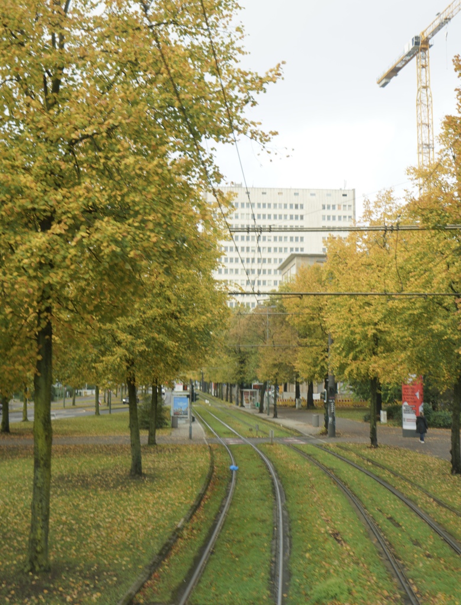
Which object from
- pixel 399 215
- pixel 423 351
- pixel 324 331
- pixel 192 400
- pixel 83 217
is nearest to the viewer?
pixel 83 217

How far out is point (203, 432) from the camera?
39844 mm

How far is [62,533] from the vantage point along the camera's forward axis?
12.3m

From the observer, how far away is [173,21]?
33.6 feet

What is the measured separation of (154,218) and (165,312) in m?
9.85

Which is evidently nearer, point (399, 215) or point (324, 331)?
point (399, 215)

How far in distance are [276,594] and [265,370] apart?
155ft

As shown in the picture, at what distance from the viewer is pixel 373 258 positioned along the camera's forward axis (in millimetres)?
31516

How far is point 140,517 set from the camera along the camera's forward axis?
13.8 meters

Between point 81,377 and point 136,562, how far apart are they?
1006cm

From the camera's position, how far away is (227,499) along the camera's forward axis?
1666 cm

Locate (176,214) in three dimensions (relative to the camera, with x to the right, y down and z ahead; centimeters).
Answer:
(-85, -138, 977)

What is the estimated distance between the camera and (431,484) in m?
19.6

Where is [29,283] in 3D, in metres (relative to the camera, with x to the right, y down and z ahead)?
(-2.60, -0.24, 8.07)

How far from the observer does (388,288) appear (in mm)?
25312

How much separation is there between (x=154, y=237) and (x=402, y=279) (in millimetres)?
17083

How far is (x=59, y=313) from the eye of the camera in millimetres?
10711

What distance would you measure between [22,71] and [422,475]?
59.3ft

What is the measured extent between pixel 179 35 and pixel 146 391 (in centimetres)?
2425

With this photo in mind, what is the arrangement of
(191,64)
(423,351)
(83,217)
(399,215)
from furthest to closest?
1. (399,215)
2. (423,351)
3. (191,64)
4. (83,217)

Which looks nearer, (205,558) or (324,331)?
(205,558)

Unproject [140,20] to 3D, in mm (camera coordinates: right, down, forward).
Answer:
(-1480, -4625, 10234)
